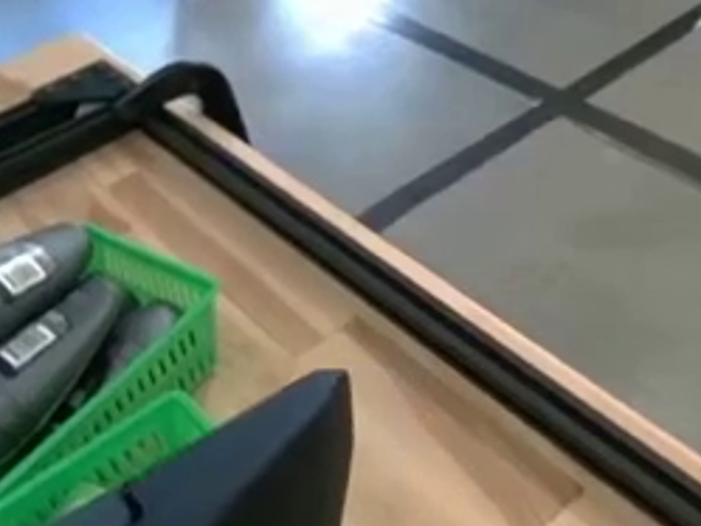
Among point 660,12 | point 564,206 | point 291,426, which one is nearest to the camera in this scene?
point 291,426

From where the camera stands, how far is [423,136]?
83.81 inches

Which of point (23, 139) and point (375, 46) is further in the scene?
point (375, 46)

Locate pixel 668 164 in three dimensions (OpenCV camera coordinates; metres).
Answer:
(0.680, -0.213, 1.883)

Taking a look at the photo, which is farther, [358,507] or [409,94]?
[409,94]

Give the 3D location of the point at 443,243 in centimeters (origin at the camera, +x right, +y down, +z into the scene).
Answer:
(18.9, -4.0, 183.5)

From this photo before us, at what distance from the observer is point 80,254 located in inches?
20.47

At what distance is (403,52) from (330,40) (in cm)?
22.3

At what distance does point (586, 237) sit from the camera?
1.767m

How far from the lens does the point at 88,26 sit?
2.824m

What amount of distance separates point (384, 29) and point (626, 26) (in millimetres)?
656

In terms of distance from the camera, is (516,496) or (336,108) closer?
(516,496)

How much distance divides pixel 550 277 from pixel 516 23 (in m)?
0.993

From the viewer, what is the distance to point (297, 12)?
8.842 ft

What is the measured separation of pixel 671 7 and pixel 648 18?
0.082 meters

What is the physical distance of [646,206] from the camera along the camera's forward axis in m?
1.798

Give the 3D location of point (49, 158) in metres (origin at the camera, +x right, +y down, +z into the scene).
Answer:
(-0.207, -0.074, 0.694)

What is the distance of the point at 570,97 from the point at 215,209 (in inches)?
65.75

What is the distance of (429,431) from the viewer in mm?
457

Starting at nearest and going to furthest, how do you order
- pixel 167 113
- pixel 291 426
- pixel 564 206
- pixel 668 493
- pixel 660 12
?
pixel 291 426 → pixel 668 493 → pixel 167 113 → pixel 564 206 → pixel 660 12

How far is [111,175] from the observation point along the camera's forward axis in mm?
681

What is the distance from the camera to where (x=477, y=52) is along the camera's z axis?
2.368 m

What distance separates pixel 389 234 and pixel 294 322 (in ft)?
4.451
